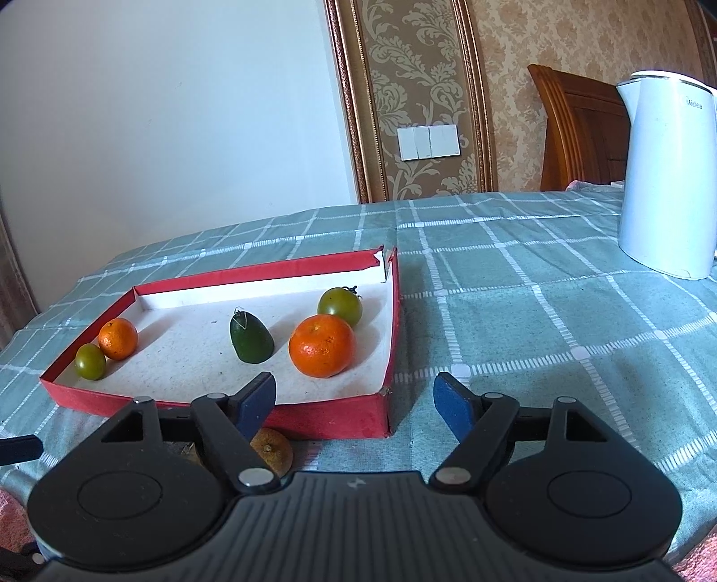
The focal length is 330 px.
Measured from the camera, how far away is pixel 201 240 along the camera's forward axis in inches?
24.39

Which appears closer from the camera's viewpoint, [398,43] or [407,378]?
[407,378]

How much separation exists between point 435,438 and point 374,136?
30.53 inches

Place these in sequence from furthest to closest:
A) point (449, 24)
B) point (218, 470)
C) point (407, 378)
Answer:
point (449, 24)
point (407, 378)
point (218, 470)

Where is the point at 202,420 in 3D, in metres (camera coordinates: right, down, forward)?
(-0.039, 0.031, 0.076)

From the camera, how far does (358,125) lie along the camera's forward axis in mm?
752

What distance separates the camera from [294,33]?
687 mm

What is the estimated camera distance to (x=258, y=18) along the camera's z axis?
0.645 meters

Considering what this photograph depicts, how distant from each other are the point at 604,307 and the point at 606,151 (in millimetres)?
1035

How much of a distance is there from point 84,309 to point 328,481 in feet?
1.858

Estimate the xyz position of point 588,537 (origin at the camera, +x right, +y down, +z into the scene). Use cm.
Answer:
(3.8, 3.9, 3.4)

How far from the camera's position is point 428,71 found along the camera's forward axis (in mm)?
725

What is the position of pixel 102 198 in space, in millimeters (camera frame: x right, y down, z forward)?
(-760, -304, 767)

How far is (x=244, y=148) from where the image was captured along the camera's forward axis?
2.658 feet

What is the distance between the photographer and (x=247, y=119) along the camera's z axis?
777 mm

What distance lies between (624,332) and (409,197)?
0.734 metres

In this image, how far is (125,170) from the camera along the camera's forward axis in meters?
0.754

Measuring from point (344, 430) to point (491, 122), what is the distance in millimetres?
983

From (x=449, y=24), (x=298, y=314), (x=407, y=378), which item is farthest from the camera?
(x=449, y=24)

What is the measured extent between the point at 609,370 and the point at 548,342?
53 mm

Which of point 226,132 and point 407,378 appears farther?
point 226,132

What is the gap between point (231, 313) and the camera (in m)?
0.318
